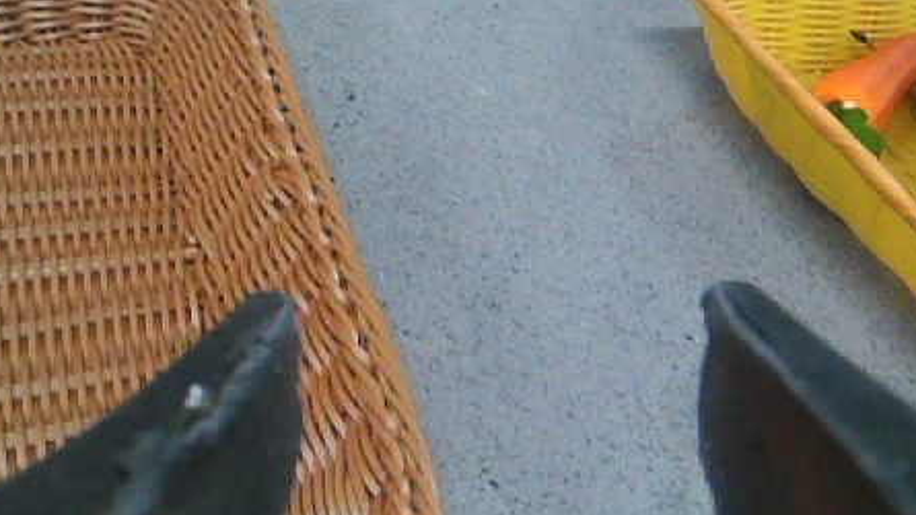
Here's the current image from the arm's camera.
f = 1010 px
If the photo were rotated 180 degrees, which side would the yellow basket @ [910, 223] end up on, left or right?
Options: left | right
left
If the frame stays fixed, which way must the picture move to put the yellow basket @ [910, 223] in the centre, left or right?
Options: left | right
left
